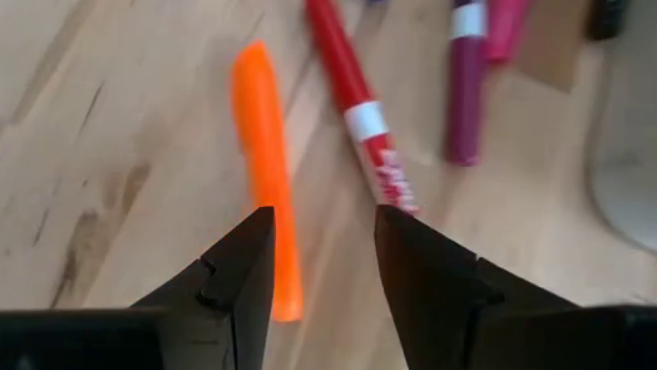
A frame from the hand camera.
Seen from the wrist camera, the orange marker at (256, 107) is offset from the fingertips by 2.2 cm left.
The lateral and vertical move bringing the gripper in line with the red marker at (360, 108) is 1.2 cm right and 2.2 cm up.
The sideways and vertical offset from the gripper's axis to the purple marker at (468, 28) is 5.3 cm right and 4.7 cm up.
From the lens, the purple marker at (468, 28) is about 14.6 cm away.
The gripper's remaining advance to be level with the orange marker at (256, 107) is 3.4 cm.
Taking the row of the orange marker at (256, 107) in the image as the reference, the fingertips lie below it.
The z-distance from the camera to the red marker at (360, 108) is 13.4 cm.
